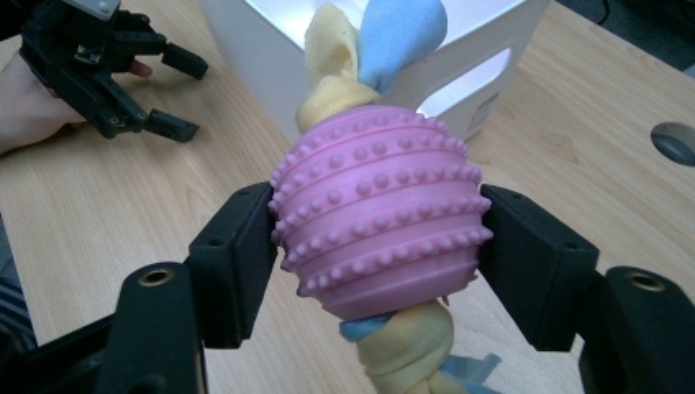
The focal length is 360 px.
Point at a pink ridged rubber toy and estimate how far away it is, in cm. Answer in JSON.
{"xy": [377, 206], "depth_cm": 7.0}
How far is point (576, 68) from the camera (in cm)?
36.6
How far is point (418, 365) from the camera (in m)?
0.073
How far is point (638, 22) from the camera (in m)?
1.422
